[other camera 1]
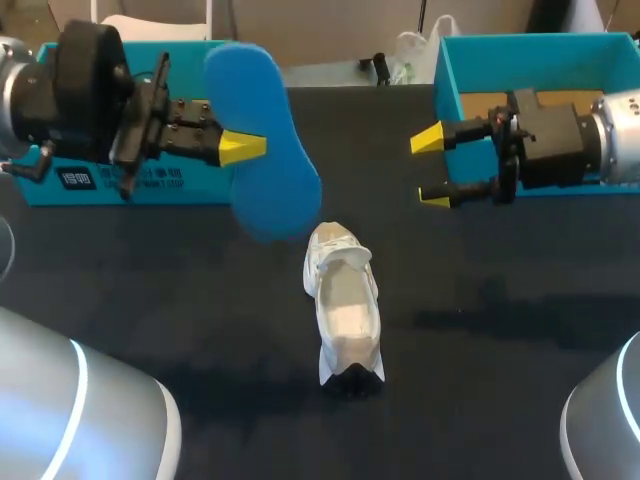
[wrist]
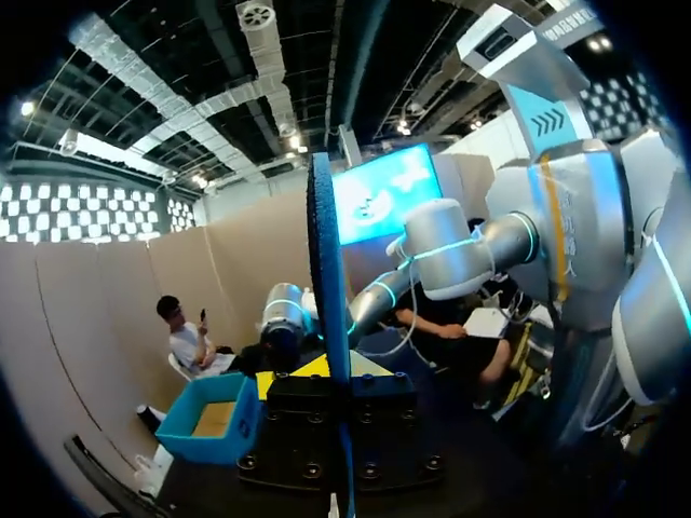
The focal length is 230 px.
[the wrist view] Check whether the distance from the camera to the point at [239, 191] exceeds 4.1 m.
Yes.

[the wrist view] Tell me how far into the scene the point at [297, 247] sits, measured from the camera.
~2.38 m.

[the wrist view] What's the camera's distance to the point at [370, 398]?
~0.08 m.

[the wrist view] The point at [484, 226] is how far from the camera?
~0.41 m.

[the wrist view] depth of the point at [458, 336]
~1.10 m.

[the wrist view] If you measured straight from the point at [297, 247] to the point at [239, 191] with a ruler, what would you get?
~6.17 m.

